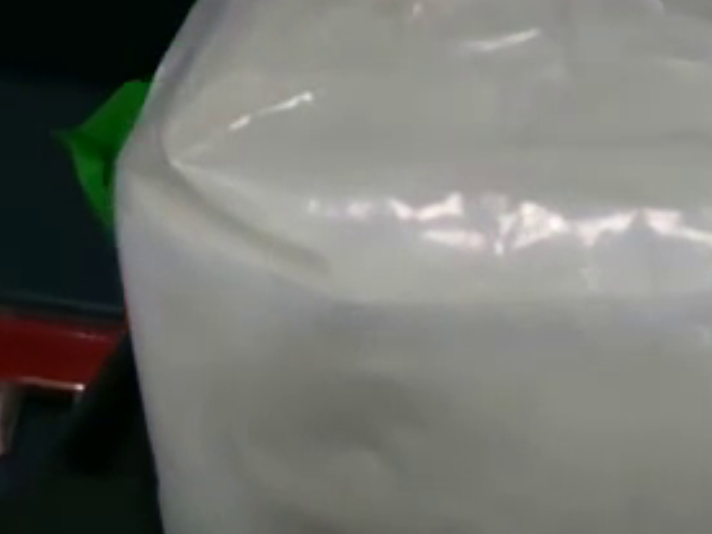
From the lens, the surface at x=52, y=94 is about 19 in away.
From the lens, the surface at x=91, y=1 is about 17 in away.
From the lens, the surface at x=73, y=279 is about 16 in away.
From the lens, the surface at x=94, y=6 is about 18 in away.
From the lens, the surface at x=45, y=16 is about 18 in away.
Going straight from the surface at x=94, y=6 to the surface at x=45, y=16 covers 1 in.
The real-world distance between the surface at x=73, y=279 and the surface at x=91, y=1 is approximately 6 in.
